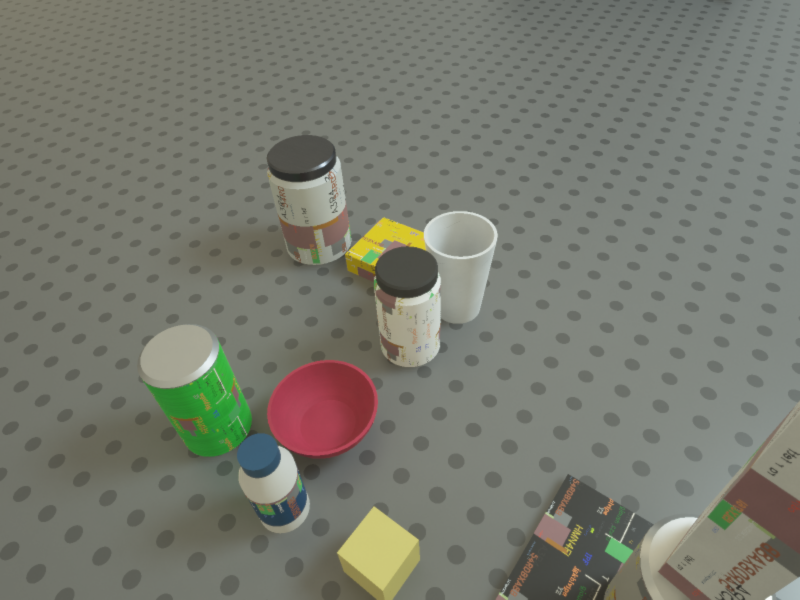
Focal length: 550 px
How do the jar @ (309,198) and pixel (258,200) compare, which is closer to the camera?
The jar @ (309,198).
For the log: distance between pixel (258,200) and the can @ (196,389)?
413 millimetres.
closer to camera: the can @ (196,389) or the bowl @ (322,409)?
The can.
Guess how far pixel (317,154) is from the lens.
616 millimetres.
